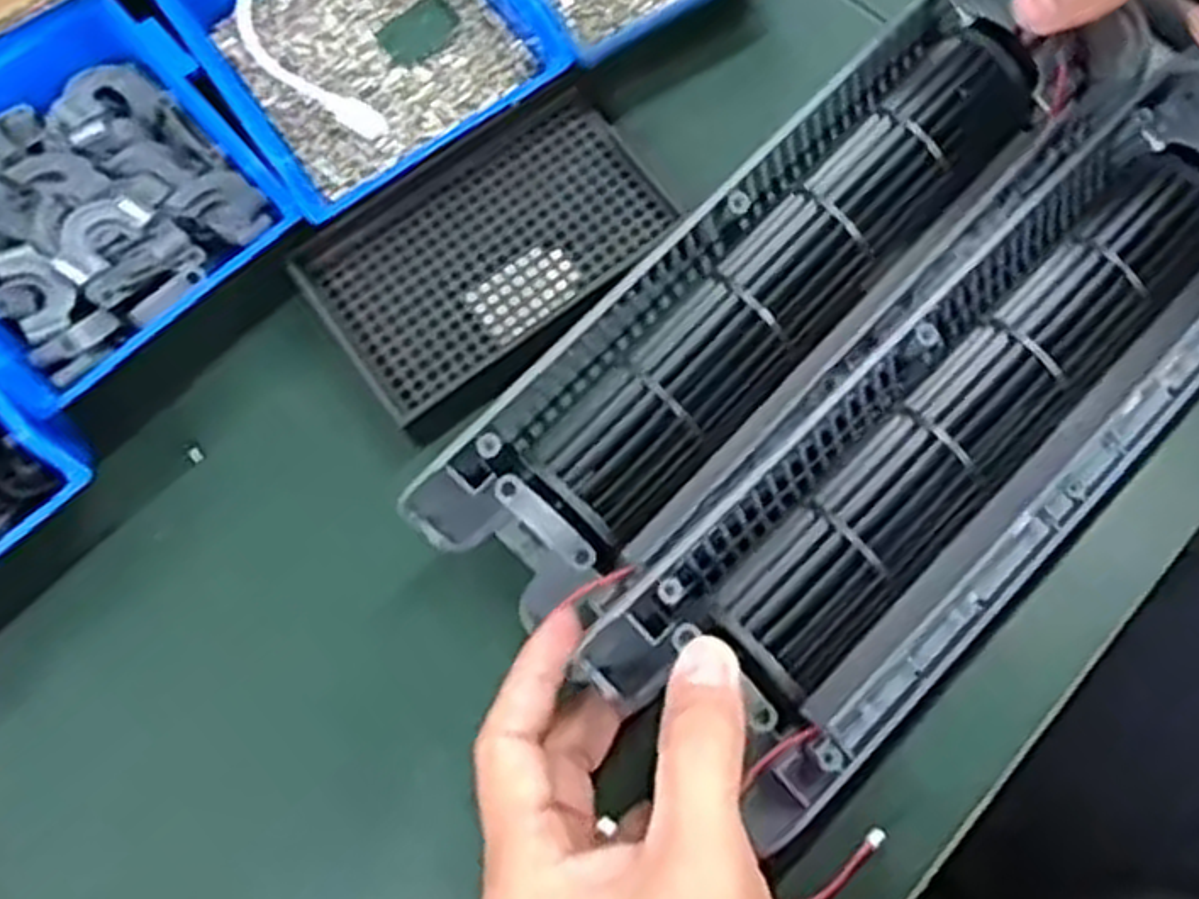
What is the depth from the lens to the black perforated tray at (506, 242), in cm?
46.3
